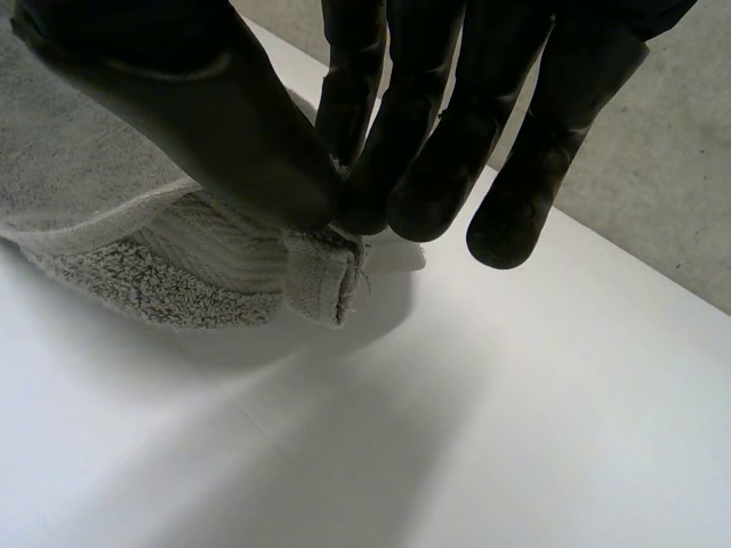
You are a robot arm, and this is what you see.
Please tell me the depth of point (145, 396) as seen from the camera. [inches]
8.4 in
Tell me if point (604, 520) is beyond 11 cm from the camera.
yes
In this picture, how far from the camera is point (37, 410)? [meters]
0.192 m
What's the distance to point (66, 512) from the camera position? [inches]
6.7 in
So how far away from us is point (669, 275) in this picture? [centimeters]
55.3 cm
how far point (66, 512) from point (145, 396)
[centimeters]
5.4 cm
